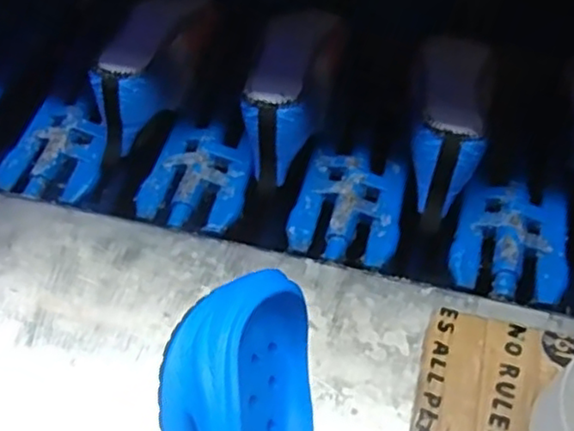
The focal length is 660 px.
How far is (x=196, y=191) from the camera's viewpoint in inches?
23.92

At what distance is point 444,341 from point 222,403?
0.813ft

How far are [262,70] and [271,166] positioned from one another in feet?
0.286

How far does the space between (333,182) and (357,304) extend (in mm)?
145

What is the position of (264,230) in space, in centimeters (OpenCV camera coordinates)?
(-2.1, 1.3, 59.7)

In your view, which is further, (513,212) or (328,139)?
(328,139)

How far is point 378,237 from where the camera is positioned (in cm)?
58.3

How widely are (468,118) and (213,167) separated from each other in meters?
0.236

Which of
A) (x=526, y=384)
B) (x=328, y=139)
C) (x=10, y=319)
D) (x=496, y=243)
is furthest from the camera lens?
(x=328, y=139)

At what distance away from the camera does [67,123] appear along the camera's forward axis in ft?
2.170

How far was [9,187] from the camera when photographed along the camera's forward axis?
634 millimetres

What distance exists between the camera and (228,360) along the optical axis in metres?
0.281

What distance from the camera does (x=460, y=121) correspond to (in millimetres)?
549

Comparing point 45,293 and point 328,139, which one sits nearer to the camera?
point 45,293

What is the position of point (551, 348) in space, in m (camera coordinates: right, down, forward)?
(0.190, 0.096, 0.475)

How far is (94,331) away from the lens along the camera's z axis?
50.4 cm

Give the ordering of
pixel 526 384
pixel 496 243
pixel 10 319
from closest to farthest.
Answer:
pixel 526 384 → pixel 10 319 → pixel 496 243

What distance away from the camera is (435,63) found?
61.0cm

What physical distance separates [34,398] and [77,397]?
0.030 m

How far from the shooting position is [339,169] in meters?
0.620

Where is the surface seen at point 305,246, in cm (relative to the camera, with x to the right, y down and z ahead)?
(1.6, 2.7, 57.8)

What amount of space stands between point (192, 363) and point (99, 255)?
0.282m

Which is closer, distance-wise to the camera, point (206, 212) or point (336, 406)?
point (336, 406)
